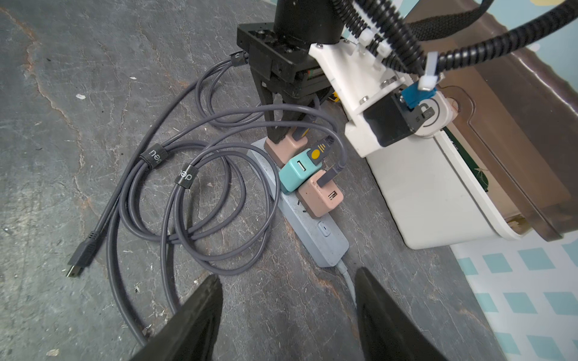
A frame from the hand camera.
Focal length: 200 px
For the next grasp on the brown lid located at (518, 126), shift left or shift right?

Right

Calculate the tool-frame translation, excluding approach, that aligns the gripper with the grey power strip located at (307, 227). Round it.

Right 3 centimetres; down 7 centimetres

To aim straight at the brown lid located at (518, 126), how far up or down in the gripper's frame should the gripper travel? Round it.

Up 3 centimetres

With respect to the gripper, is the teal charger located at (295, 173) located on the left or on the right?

Right

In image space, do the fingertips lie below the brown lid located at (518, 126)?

Yes

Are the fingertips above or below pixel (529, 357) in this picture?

Above

